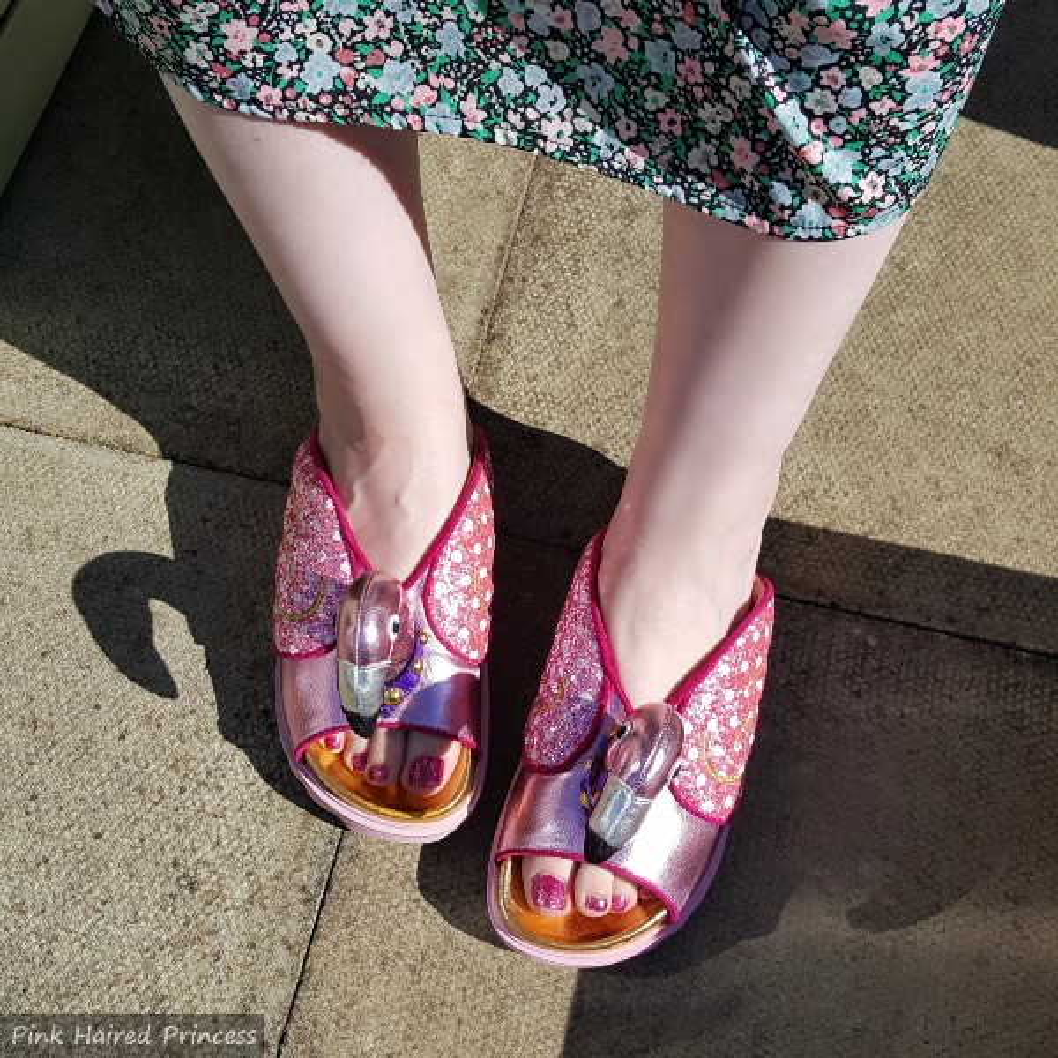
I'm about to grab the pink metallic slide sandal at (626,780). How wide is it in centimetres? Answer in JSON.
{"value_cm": 10}
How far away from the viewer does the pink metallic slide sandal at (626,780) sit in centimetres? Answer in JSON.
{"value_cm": 77}
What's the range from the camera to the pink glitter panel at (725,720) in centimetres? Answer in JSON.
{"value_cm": 83}
